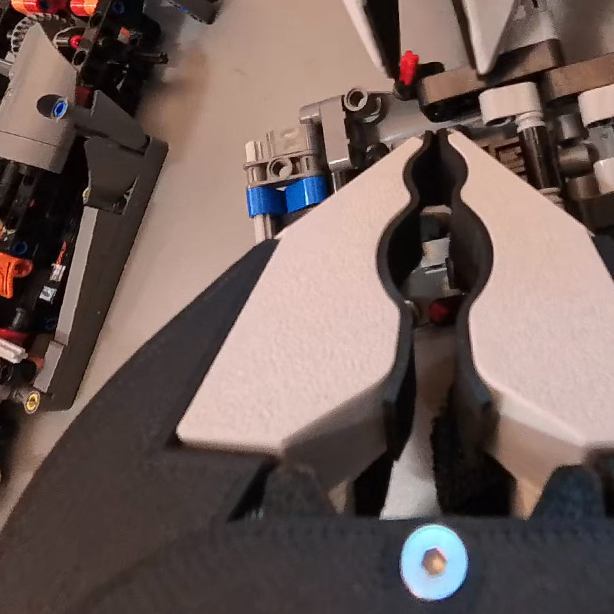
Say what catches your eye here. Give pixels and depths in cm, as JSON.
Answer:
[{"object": "big half-built car", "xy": [2, 176], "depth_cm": 22.4}, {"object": "small brick assembly", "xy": [524, 149], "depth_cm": 12.0}]

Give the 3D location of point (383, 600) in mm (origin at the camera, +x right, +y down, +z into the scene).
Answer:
(8, 25, 53)

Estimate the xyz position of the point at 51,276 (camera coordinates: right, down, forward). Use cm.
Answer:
(-8.9, -1.5, 22.9)

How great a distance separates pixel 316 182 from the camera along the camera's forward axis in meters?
0.15

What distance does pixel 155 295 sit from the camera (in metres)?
0.21

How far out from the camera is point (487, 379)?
2.75 inches

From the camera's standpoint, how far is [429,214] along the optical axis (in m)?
0.14

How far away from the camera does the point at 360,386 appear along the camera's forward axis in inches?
2.89

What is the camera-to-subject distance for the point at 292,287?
0.09m

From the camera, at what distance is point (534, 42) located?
0.12 m

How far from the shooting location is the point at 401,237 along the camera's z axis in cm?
9.8
